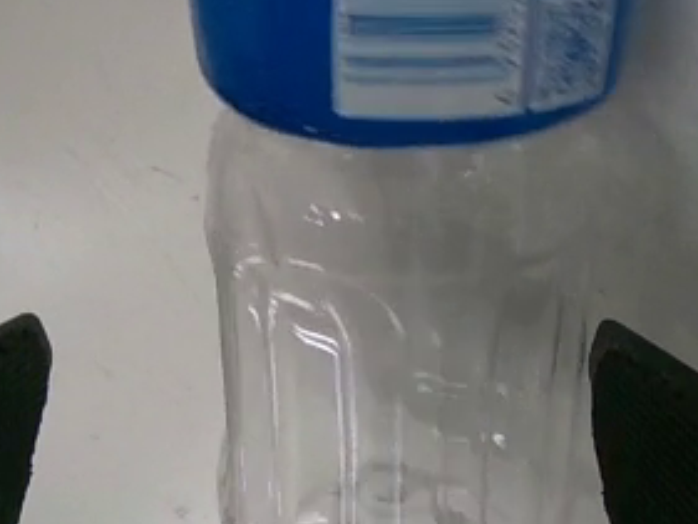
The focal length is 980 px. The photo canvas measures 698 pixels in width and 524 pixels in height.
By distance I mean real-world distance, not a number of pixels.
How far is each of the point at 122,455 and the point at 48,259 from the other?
68 millimetres

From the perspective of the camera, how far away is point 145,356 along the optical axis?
278 mm

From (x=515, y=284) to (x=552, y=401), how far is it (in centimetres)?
2.8

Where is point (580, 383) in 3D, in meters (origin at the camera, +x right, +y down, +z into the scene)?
(0.044, 0.023, 0.186)

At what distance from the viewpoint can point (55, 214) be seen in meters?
0.276

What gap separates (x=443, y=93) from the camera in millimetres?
108

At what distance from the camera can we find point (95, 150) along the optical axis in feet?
0.822

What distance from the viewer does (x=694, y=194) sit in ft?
0.512

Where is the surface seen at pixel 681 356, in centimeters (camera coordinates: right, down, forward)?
(5.8, 1.6, 17.0)

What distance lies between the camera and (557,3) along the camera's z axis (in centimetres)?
10.4

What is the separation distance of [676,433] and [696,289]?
63mm

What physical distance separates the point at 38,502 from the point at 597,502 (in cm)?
24.0

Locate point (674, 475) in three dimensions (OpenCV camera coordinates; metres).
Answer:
(0.036, 0.024, 0.108)

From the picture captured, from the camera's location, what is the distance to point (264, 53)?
0.111 meters

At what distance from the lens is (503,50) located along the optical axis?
10.5 centimetres

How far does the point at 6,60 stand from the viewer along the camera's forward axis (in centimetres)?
25.9

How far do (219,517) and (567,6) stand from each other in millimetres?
221

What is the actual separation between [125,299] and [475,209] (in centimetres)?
13.9
